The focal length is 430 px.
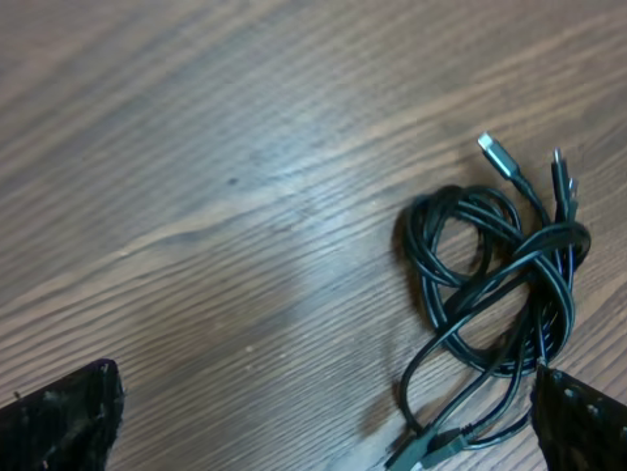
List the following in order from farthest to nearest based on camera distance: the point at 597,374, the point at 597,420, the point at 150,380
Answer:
the point at 597,374 > the point at 150,380 > the point at 597,420

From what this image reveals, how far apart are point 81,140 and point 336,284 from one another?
166 mm

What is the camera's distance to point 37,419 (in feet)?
0.231

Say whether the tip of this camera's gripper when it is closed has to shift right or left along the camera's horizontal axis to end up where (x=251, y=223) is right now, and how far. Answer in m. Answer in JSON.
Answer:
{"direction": "left", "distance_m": 0.040}

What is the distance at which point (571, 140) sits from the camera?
27.7 centimetres

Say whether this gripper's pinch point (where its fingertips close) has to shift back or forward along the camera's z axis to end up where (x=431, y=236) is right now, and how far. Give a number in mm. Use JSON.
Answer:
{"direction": "forward", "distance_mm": 140}

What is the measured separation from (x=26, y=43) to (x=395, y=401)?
29.5 centimetres

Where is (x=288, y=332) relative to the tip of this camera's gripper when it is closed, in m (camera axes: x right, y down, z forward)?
(-0.018, 0.023, 0.155)

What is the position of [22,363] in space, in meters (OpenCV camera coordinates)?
(-0.157, 0.069, 0.235)

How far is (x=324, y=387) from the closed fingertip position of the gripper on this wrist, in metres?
0.166

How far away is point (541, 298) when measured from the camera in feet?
0.839

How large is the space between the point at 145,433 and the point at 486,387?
20.5 centimetres

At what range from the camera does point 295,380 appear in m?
0.249

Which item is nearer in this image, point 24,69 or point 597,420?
point 597,420

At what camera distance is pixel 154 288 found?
0.800 feet

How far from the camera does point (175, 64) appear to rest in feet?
0.824

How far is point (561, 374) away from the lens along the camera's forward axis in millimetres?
85

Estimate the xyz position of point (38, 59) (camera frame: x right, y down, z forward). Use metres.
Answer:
(-0.154, -0.098, 0.243)

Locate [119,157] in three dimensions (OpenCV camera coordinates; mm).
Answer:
(-110, -44, 245)

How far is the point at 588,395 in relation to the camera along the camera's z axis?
0.075 m

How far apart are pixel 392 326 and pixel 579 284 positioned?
0.131m

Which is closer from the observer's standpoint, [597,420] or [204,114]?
[597,420]

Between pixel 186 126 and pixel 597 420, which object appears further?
pixel 186 126

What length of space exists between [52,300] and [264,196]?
0.422ft

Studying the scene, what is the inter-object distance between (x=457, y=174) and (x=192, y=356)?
7.65 inches

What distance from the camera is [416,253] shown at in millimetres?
231

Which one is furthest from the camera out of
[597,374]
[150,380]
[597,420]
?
[597,374]
